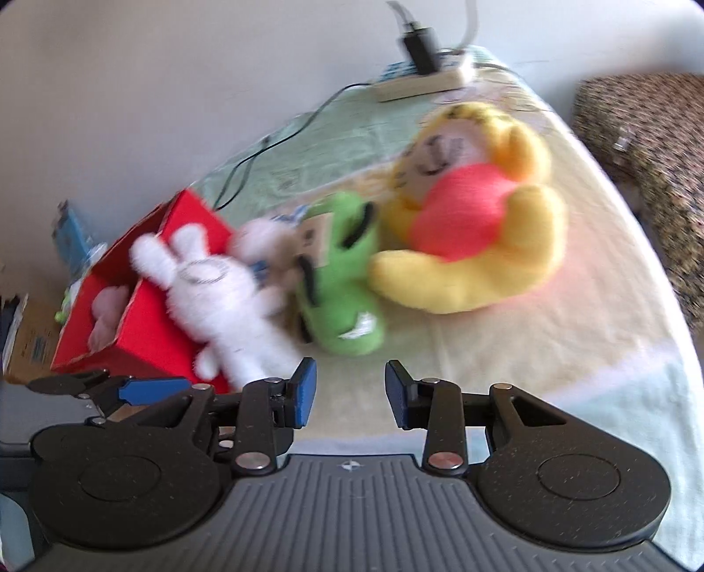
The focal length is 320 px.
Which is closer to where the photo was taken from, the spot at (347, 82) or the spot at (568, 346)?
the spot at (568, 346)
Depth estimate for the spot at (346, 395), please. No need to be exact.
approx. 24 cm
How far is the spot at (361, 205) from where the picture was taken? No need to be exact.
approx. 24 cm
